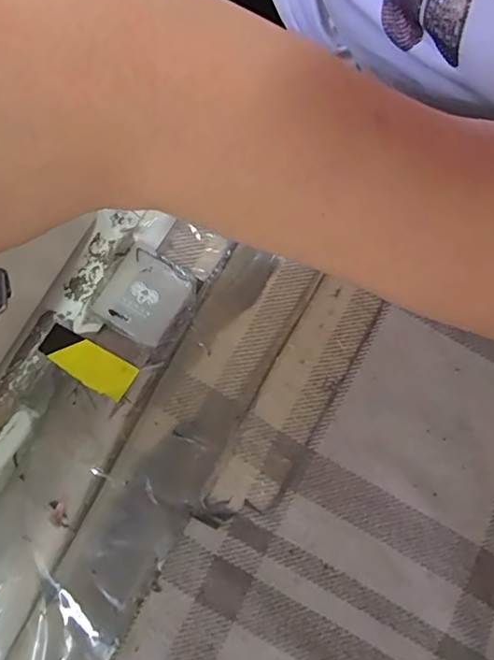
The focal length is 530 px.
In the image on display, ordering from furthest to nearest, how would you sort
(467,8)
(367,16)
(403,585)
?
(367,16), (403,585), (467,8)

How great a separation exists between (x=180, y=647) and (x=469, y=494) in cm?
14.7

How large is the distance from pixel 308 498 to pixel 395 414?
0.057 m

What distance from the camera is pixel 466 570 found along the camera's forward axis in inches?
9.68

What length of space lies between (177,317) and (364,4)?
22.6cm

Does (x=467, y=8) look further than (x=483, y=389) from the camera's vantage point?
No

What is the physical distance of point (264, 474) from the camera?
24.4 cm

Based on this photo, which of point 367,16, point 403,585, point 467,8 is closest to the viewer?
point 467,8

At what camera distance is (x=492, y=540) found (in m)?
0.252

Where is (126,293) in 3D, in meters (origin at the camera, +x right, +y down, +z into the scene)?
(-0.057, -0.018, 0.248)

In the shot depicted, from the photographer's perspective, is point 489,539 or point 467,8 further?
point 489,539

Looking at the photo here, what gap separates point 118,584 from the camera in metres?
0.230

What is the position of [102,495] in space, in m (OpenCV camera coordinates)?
(-0.064, 0.072, 0.233)

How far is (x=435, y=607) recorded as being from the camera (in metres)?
0.244

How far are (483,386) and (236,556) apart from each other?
14.3 cm

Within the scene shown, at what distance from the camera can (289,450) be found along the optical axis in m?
0.248

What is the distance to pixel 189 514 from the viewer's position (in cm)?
23.8

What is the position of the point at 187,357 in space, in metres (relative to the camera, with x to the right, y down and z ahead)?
(-0.028, 0.013, 0.247)

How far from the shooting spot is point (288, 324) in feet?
0.837

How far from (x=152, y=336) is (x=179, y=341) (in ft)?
0.042

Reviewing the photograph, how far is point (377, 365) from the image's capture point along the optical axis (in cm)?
25.8

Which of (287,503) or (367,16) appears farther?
(367,16)
